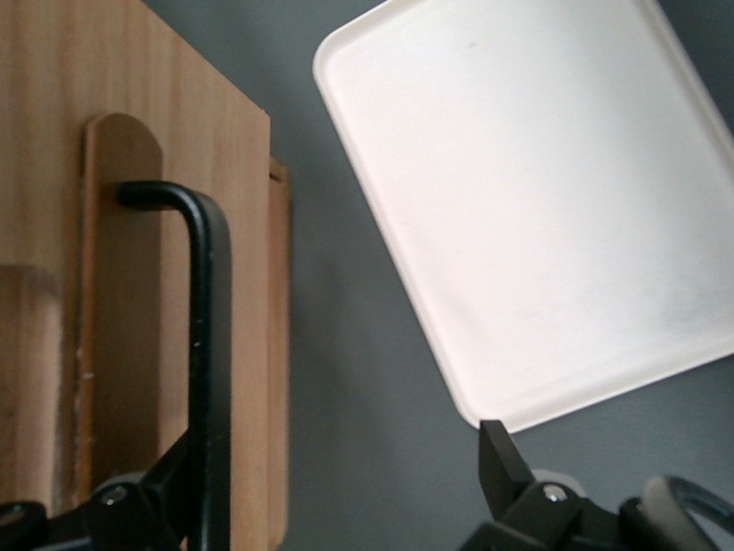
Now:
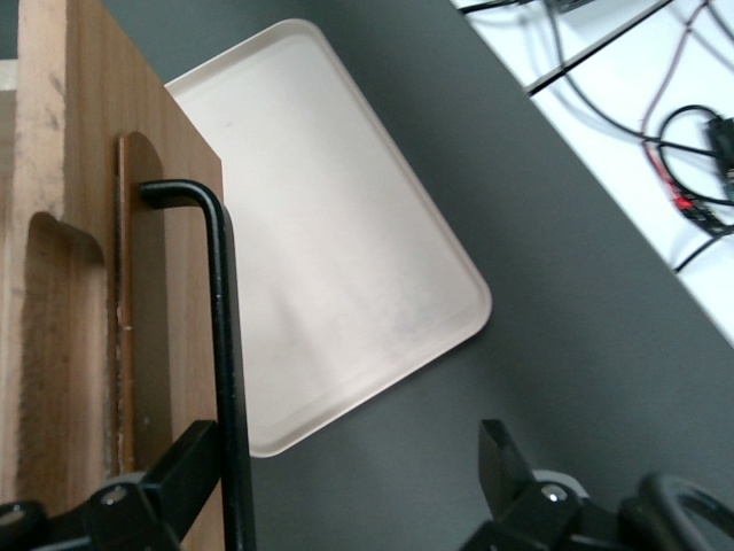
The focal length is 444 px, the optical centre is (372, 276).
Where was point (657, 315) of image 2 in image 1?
out of view
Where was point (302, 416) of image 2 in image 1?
[536, 397]
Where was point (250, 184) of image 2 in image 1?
[494, 122]
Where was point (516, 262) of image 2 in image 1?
out of view
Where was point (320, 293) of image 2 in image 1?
[571, 261]
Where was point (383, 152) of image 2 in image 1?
[674, 88]
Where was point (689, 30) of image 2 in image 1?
out of view
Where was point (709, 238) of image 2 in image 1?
out of view
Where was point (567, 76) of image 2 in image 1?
out of view
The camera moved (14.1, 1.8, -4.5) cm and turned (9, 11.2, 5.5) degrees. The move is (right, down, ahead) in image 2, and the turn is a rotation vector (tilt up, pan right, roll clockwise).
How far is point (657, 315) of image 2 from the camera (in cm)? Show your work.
Same point in image 1: out of view, so can't triangulate
Estimated depth: about 41.2 cm
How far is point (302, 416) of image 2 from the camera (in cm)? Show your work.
Same point in image 1: (536, 397)
Lens distortion: small
Without the rotation = (536, 397) rotated by (-9, -11.2, -5.5) degrees = (463, 454)
Disparity in x = 463 - 302 = 161 px
Pixels from centre = 463 - 372 = 91 px
Depth = (focal length * move right - pixels from centre * move ahead) / disparity = (444 * 14.1 - 91 * (-4.5)) / 161 = (6260.4 - (-409.5)) / 161 = 6669.9 / 161 = 41.4 cm
